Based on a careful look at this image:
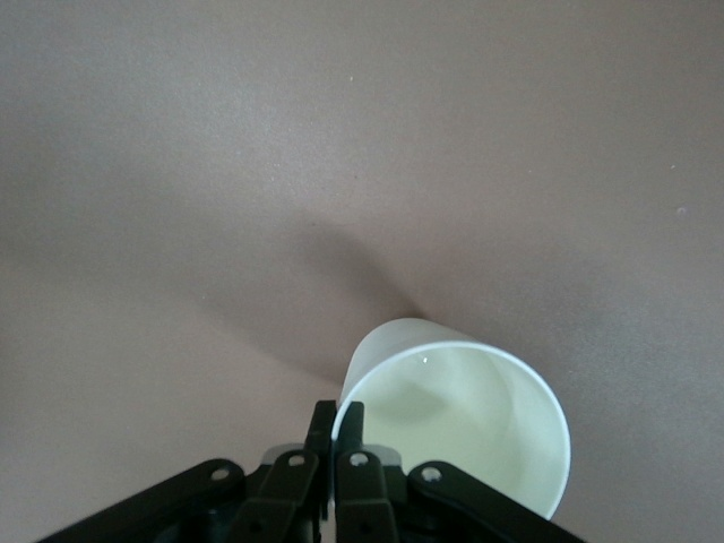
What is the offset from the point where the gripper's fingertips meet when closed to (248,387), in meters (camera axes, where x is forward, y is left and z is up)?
(0.075, 0.054, 0.001)

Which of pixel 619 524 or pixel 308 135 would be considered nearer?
pixel 308 135

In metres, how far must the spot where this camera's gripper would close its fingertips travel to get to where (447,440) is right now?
0.059

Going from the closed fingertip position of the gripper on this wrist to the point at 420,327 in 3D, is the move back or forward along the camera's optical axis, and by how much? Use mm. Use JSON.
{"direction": "forward", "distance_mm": 30}

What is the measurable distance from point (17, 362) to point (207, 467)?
0.202 meters

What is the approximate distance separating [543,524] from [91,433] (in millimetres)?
251

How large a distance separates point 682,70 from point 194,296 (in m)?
0.269

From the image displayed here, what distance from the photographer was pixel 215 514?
10.6cm

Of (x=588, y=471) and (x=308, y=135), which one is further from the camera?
(x=588, y=471)

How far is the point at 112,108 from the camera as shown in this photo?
0.724 feet

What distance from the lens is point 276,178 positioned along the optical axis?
223 mm

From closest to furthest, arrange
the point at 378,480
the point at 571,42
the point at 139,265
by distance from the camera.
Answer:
the point at 378,480, the point at 571,42, the point at 139,265

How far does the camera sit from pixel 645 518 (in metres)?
0.243

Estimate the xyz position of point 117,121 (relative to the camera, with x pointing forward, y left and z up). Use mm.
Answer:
(222, 127, 79)

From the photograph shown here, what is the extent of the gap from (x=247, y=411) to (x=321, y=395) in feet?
0.140

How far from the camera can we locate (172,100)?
21.9cm

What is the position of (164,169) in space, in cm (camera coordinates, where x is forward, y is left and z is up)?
(22.4, 10.3, 5.5)

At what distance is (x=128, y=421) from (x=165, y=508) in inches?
6.90

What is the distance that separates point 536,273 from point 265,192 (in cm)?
14.6

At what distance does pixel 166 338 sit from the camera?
0.237m

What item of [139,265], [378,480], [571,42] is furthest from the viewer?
[139,265]

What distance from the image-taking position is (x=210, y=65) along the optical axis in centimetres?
21.6

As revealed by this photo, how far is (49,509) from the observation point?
254 millimetres

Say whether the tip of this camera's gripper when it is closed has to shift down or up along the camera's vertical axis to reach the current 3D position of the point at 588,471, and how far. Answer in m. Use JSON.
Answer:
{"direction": "down", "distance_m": 0.045}

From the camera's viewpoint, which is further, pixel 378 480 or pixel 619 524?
pixel 619 524

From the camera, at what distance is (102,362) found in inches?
9.47

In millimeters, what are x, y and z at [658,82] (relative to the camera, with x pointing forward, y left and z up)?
(211, -142, 94)
